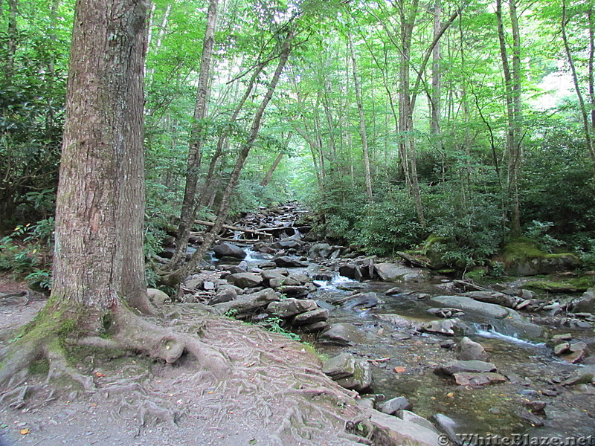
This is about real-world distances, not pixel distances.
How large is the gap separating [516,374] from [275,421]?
4234 mm

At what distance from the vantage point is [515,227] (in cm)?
1105

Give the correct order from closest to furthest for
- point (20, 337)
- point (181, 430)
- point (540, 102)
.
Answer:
1. point (181, 430)
2. point (20, 337)
3. point (540, 102)

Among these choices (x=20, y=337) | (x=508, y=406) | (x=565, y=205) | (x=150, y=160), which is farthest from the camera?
(x=565, y=205)

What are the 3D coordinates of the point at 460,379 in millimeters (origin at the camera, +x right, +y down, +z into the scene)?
(2379, 2292, 4996)

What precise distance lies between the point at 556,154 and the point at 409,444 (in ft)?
38.0

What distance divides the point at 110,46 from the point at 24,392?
11.2 feet

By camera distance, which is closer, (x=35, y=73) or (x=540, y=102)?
(x=35, y=73)

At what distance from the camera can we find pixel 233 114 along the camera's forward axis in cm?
755

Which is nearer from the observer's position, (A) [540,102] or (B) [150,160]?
(B) [150,160]

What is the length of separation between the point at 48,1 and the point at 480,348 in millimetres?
13552

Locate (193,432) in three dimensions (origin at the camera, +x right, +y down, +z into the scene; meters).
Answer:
(-0.85, 1.72, 2.81)

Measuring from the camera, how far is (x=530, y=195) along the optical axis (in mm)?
11234

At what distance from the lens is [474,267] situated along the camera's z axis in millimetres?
10961

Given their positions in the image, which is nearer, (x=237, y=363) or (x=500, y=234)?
(x=237, y=363)

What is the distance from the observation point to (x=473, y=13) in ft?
40.6

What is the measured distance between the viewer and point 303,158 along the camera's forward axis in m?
30.7

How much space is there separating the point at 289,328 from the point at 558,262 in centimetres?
815

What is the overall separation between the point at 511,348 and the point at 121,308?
6.51m

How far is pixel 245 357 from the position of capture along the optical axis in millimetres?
4086

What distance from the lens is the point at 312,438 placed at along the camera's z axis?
2.90 meters

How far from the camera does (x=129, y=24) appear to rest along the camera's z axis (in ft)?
12.1

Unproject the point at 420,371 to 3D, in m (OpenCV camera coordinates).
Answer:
(1.94, 2.34, 5.39)
